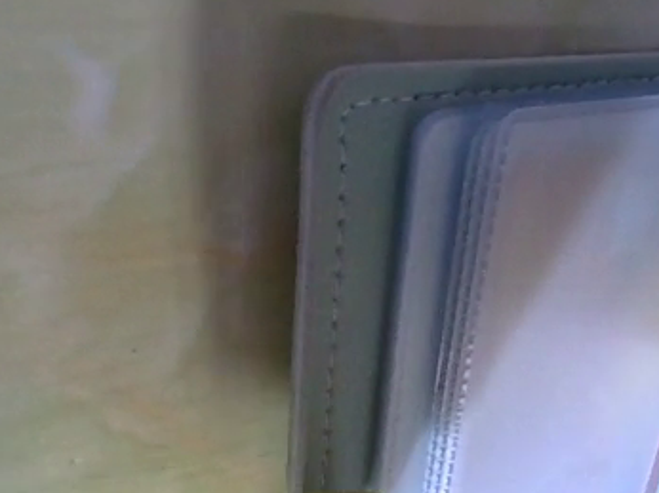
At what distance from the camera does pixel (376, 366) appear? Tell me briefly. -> The depth is 3.5 in.
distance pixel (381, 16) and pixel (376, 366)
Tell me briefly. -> Roughly 1.6 in in a straight line.
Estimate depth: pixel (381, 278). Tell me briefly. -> Looks like 3.4 in.
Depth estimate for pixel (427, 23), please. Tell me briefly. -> Its depth is about 3.3 in.
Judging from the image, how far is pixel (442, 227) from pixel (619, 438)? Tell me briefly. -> Straight line: 2.4 in.
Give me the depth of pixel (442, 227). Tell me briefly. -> I'd say 3.3 in.
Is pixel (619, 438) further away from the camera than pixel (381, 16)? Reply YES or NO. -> YES
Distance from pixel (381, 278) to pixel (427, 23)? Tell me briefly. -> Just about 1.1 in.
